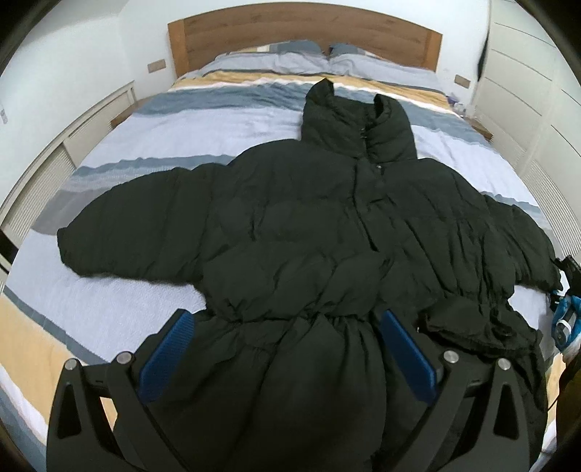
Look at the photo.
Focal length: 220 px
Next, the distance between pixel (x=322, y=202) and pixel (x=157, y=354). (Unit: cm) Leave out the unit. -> 28.9
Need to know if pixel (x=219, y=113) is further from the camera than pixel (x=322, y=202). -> yes
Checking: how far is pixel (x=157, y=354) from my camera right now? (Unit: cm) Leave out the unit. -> 6.9
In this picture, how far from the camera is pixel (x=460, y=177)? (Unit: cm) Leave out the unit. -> 34.1
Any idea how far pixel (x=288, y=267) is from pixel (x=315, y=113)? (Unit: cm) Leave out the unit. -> 37.5
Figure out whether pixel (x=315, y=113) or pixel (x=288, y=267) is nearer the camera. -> pixel (x=288, y=267)
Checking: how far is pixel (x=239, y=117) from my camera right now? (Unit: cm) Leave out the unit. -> 57.3
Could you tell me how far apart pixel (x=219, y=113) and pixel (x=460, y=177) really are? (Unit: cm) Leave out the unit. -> 69.1
